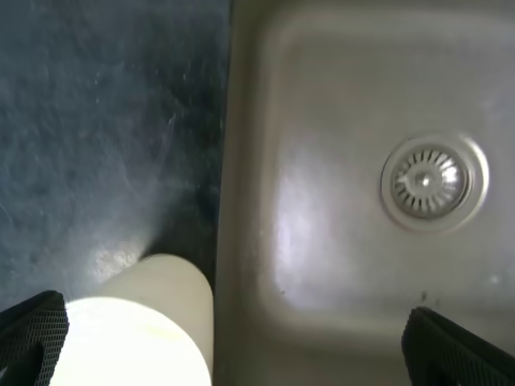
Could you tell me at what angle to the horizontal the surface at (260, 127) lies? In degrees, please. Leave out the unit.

33

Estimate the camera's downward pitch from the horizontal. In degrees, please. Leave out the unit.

84

